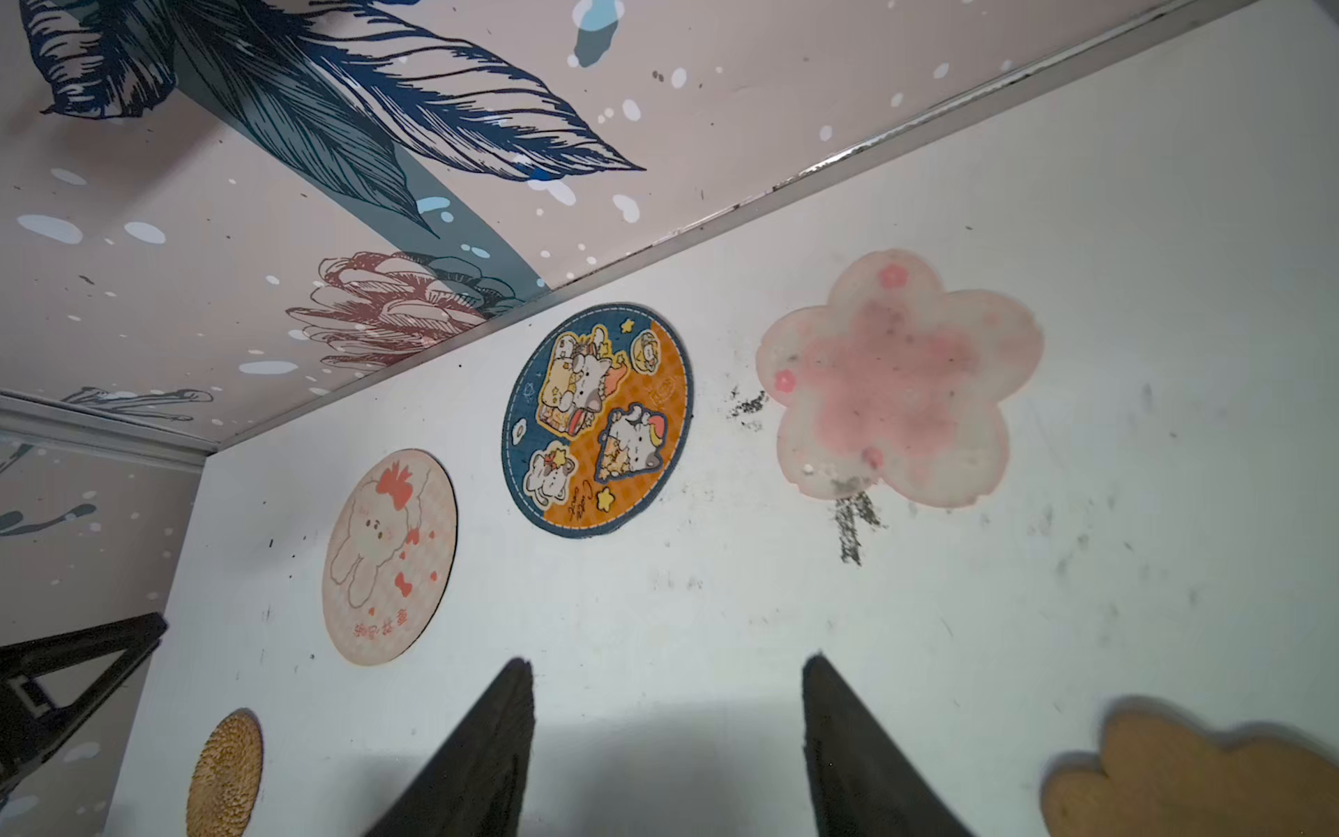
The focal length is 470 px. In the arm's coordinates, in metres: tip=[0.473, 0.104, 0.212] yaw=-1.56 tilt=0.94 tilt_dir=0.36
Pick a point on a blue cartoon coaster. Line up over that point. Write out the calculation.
Blue cartoon coaster: pixel (602, 396)
Going straight down, the gripper lands at: (820, 649)
Error right in the image ≈ -0.149 m
Error up in the image ≈ 0.169 m
Image right, in the arm's axes = (cos(yaw), sin(yaw)) = (cos(-1.56), sin(-1.56)) = (0.011, -1.000)
Image up, in the arm's axes = (-sin(yaw), cos(yaw)) = (1.000, 0.011)
Move = error right · image right + error up · image up = -0.149 · (0.011, -1.000) + 0.169 · (1.000, 0.011) = (0.167, 0.151) m
New position = tip + move = (0.473, 0.104) + (0.167, 0.151) = (0.640, 0.255) m
Distance to move = √(0.167² + 0.151²) = 0.225 m
Lined up to begin with (within 0.02 m)? 0.225 ≥ 0.02, so no
